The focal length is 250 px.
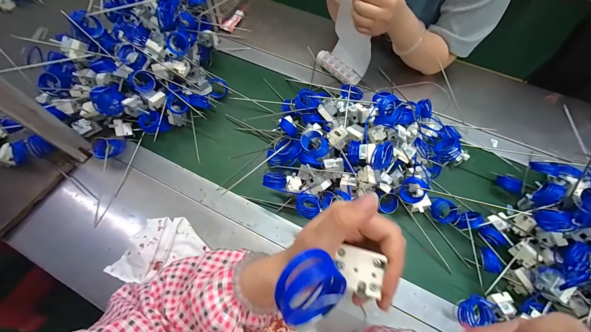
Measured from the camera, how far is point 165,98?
0.545m

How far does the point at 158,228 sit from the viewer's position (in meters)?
0.451

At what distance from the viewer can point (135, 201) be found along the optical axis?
0.493 meters

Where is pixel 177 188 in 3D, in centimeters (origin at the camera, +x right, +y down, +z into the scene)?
(-23.9, 4.6, 51.2)

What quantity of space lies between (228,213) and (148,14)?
19.50 inches

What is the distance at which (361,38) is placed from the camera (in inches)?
21.71

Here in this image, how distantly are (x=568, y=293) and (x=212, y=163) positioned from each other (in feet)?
2.153

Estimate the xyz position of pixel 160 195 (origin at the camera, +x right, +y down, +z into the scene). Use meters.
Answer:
(-0.266, 0.058, 0.499)

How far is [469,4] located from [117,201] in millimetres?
793

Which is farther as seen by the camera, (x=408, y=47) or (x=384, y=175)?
(x=408, y=47)

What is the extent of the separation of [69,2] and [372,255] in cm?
116.2

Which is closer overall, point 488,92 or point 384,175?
point 384,175

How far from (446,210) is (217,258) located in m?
0.435

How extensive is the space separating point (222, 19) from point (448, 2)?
57.9 centimetres

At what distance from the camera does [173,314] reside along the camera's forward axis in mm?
252

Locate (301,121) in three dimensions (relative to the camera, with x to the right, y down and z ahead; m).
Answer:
(0.014, -0.096, 0.550)

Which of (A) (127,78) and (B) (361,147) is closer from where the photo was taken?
(B) (361,147)

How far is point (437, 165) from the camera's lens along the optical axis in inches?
21.34

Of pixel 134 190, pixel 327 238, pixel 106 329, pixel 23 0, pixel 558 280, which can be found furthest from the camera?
pixel 23 0

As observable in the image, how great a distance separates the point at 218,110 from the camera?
23.93 inches

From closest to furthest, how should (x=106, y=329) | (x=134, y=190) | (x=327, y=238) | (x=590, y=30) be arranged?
(x=327, y=238)
(x=106, y=329)
(x=134, y=190)
(x=590, y=30)

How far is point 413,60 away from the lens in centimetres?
57.7

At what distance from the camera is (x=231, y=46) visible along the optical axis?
693 millimetres
